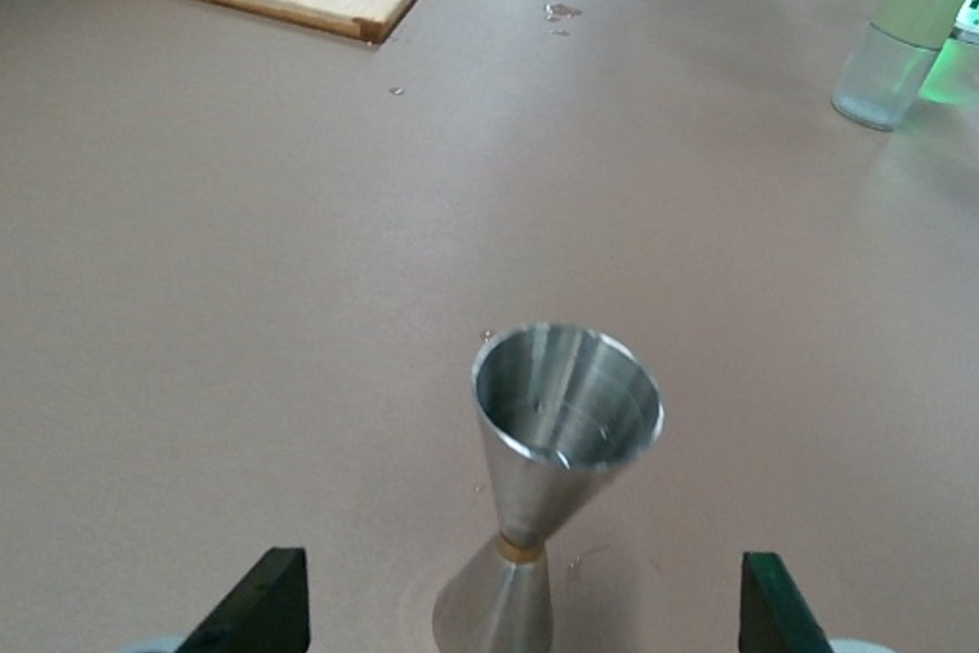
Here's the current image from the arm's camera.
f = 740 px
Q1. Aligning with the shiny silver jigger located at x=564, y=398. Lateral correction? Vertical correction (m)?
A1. 0.008 m to the right and 0.028 m up in the gripper's own frame.

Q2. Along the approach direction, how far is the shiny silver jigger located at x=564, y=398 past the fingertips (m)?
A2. Around 0.042 m forward.

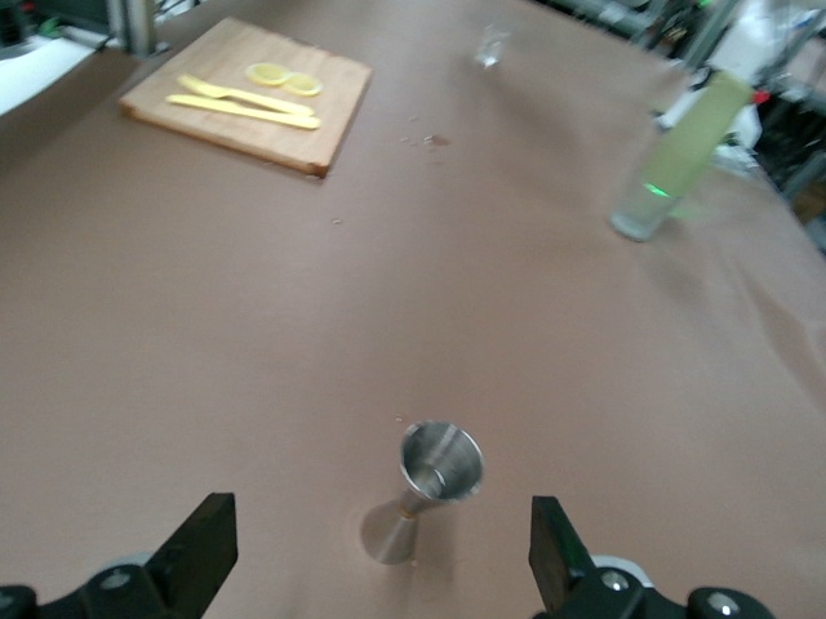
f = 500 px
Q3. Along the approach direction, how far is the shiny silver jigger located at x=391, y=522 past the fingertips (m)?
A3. Around 0.183 m forward.

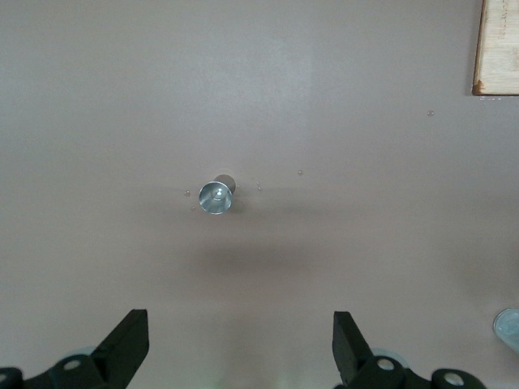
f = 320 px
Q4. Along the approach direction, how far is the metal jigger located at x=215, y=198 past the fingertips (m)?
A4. Around 0.297 m forward.

